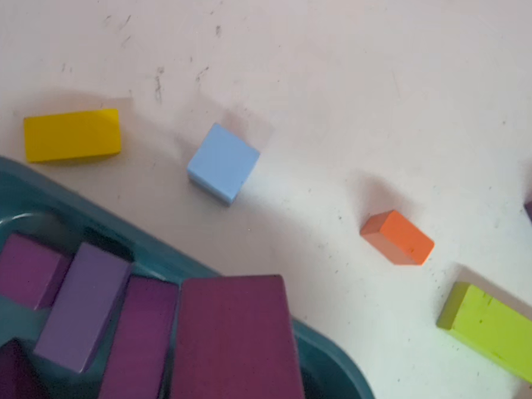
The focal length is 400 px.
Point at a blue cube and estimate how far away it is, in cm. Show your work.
Location: (225, 158)
Endpoints: (205, 189), (239, 138)
Span in the image = sqrt((239 - 205)**2 + (189 - 138)**2) = 61 px
Physical span ~ 3.2 cm
Depth = focal length * physical span / span in the image = 400 * 3.2 / 61 = 21.0 cm
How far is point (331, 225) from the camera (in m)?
0.25
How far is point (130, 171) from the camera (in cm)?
24.1
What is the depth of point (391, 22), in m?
0.27
